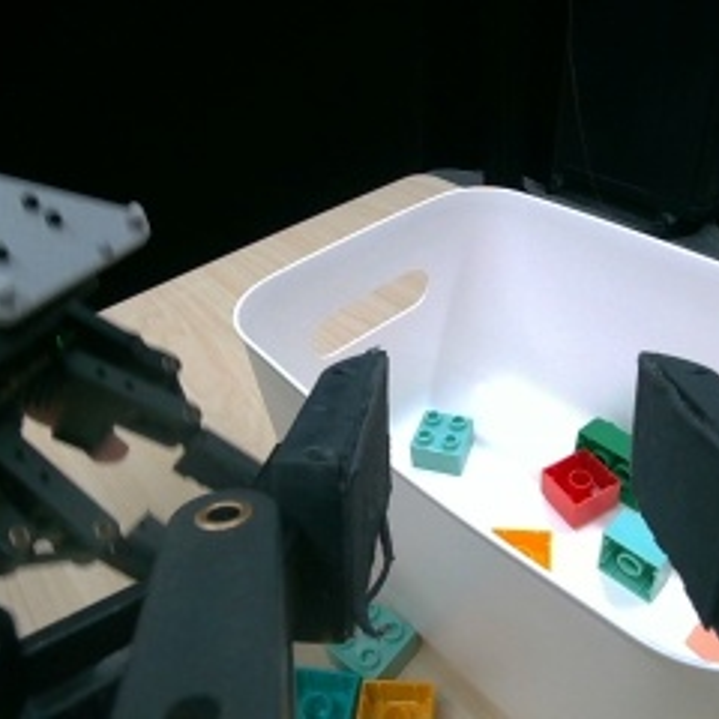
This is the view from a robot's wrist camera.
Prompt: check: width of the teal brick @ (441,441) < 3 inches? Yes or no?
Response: yes

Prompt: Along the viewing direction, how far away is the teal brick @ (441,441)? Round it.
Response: 39 centimeters

